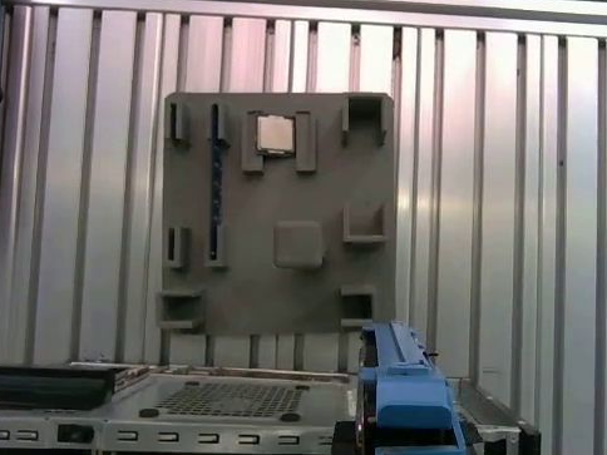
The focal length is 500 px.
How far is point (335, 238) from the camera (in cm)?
44.6
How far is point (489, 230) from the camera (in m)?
0.464
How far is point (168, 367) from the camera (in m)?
0.423
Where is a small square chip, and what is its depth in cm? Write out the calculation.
Position in the image: (274, 132)
Opposite edges: (275, 115), (275, 154)
Apparent span = 154 - 115 = 39 px
Physical span ≈ 3.5 cm
Distance = focal length × physical span / apparent span = 500 × 3.5 / 39 = 44.9 cm
